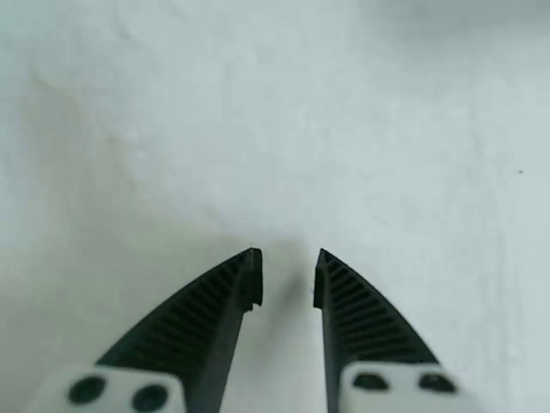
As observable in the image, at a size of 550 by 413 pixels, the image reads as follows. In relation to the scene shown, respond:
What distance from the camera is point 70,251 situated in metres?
0.14

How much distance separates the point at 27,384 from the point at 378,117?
151mm

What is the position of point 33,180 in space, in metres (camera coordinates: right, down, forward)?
(-0.089, -0.009, 0.139)

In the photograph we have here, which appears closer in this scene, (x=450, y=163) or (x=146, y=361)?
(x=146, y=361)

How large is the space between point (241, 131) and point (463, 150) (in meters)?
0.08

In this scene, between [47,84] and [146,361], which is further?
[47,84]

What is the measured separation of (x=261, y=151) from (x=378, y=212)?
0.151 feet

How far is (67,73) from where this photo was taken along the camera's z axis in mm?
141

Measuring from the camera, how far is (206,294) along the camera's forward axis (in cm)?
10.3

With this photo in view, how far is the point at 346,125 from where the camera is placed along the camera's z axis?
0.14 meters

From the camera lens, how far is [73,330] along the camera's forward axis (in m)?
0.14

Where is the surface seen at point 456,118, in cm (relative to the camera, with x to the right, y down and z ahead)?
(6.0, -3.0, 13.4)

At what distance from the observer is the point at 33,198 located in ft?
0.45

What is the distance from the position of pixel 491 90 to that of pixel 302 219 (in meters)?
0.08

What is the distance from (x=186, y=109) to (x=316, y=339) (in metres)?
0.09

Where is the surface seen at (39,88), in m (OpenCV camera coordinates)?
(-0.088, -0.043, 0.140)

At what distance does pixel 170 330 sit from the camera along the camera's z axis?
0.296 ft

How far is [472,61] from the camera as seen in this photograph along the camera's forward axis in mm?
133

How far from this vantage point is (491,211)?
0.431 ft

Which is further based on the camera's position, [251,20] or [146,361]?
[251,20]

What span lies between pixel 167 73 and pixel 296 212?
68 mm
